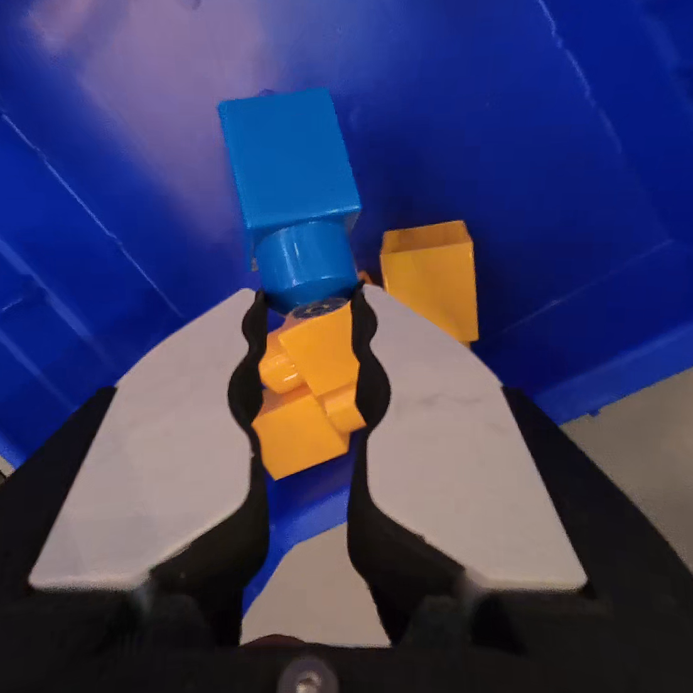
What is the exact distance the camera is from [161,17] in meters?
0.180

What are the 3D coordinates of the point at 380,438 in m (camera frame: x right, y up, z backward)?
(0.005, -0.015, -0.083)

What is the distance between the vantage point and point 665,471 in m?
0.245

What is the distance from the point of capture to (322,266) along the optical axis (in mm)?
128

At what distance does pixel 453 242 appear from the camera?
0.571 feet

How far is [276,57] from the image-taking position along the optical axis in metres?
0.182

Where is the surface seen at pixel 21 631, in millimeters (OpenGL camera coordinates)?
(-37, -32, -55)

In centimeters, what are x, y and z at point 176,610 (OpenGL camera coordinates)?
(-2.0, -3.0, -5.8)

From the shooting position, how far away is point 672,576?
0.067 metres

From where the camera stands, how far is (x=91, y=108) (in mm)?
196

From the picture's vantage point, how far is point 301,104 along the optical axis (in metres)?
0.135

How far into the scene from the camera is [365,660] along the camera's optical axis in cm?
5.2
